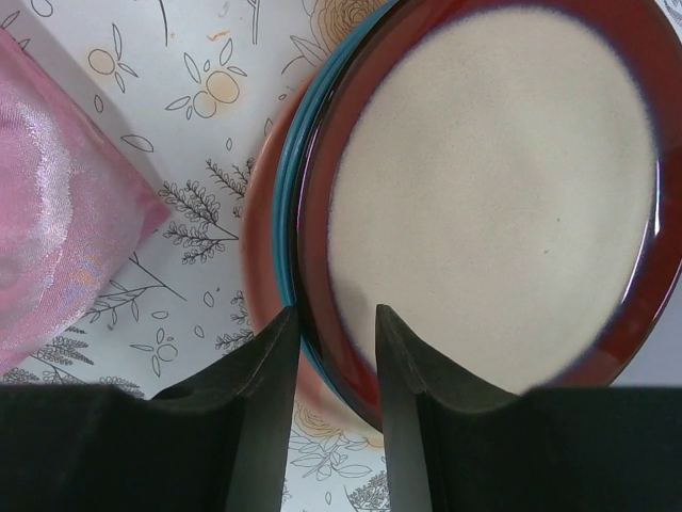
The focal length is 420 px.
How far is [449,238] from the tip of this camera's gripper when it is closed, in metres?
0.06

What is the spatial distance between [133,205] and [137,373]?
77mm

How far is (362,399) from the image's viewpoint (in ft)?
0.54

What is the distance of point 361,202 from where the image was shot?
15.1 centimetres

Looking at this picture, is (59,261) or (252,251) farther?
(252,251)

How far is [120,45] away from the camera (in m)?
0.15

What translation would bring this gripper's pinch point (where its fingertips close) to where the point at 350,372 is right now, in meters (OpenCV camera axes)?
(0.005, 0.024, 0.013)

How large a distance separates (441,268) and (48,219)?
0.463 ft

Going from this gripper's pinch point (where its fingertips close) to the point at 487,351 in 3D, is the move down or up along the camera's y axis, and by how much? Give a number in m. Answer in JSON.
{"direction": "down", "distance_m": 0.022}

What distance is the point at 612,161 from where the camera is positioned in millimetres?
185

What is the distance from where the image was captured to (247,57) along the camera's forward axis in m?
0.16

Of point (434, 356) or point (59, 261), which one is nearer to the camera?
point (434, 356)

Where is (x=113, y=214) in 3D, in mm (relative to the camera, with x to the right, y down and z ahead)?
(-77, -16, 141)

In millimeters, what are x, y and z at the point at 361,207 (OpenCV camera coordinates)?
(7, -19, 151)

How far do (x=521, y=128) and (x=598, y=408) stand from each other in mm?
158

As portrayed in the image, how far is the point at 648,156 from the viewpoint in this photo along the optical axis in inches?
7.38

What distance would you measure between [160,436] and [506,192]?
0.17 meters

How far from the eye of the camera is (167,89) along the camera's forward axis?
15.7 cm

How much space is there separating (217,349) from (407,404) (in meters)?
0.13

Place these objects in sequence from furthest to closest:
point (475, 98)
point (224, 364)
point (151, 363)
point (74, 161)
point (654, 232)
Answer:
point (654, 232)
point (151, 363)
point (475, 98)
point (74, 161)
point (224, 364)

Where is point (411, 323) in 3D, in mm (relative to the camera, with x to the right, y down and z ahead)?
(29, 26, 173)

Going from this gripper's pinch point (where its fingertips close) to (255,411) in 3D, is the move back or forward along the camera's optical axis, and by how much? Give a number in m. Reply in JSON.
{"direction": "back", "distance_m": 0.079}

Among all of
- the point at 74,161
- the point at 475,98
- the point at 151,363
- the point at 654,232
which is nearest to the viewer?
the point at 74,161

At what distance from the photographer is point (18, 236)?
0.13m

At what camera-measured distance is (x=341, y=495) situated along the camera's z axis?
0.23 m

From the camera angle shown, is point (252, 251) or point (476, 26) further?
point (252, 251)

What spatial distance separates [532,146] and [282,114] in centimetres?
10.4
